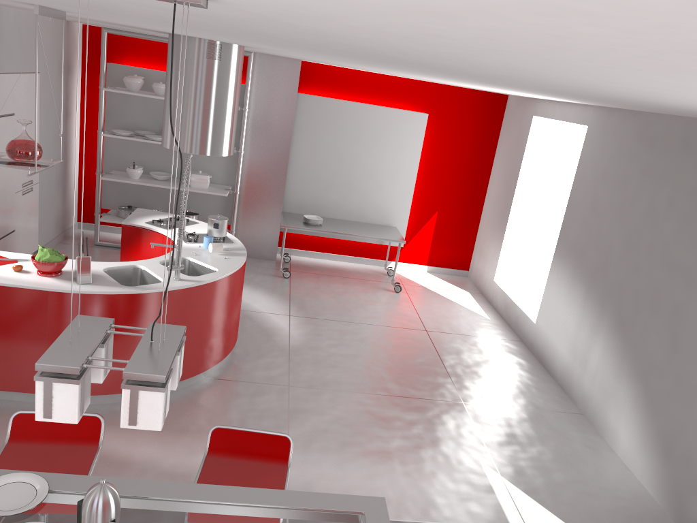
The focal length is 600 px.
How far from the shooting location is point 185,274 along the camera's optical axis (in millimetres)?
5008

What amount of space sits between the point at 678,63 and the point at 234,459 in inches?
93.7

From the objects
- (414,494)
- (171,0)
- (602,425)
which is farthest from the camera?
(602,425)

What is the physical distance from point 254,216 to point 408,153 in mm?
2181

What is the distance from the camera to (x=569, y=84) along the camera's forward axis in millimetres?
2534

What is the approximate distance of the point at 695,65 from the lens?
1.10 meters

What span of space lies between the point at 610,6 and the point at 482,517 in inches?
146

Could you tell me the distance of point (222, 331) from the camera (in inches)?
193

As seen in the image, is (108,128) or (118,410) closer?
(118,410)

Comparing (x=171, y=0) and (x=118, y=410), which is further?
(x=118, y=410)

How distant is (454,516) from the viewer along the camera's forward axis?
3.76 metres

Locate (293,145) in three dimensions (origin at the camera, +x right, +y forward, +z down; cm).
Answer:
(-71, 775, -149)

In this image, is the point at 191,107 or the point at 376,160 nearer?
the point at 191,107

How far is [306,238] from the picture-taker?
845 centimetres

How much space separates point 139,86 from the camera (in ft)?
23.0

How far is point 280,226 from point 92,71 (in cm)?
310

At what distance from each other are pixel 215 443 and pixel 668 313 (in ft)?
11.0

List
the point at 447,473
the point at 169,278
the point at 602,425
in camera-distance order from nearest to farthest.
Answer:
the point at 169,278 < the point at 447,473 < the point at 602,425

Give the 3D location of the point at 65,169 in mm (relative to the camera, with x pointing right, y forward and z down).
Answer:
(-3474, 7397, -1130)

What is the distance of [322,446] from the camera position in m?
4.25

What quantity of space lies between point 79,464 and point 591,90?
2841 mm

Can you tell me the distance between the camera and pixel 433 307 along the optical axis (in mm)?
7352

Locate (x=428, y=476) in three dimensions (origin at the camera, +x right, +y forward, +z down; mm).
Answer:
(545, 4115, 1464)
